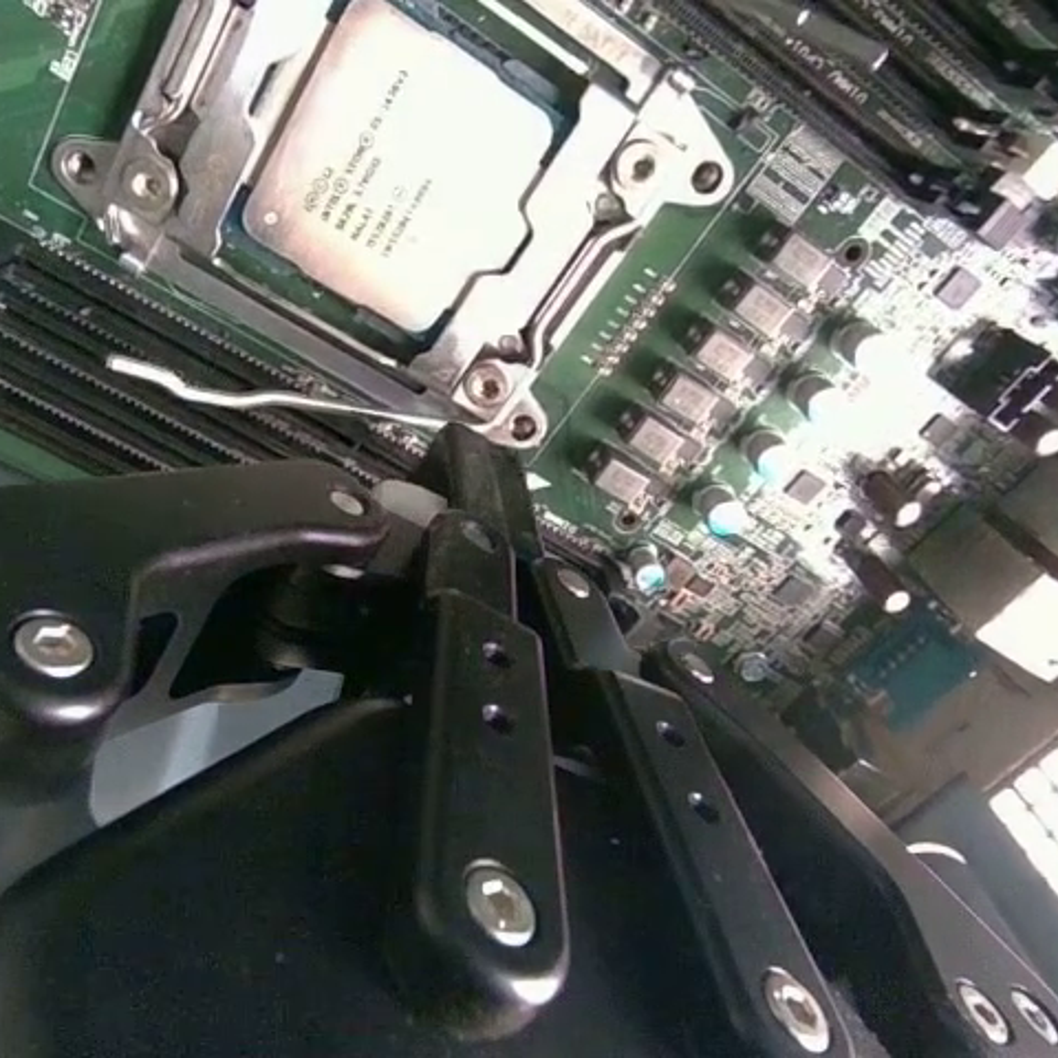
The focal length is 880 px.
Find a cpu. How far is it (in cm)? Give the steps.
Pixel: (411, 164)
Endpoints: (335, 291), (474, 58)
Span in the image = sqrt((474 - 335)^2 + (291 - 58)^2) = 271 px
Real span ≈ 4.4 cm
Distance = focal length * real span / span in the image = 880 * 4.4 / 271 = 14.3 cm
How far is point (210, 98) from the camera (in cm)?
14.2
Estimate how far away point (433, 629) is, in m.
0.094
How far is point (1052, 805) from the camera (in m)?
0.169
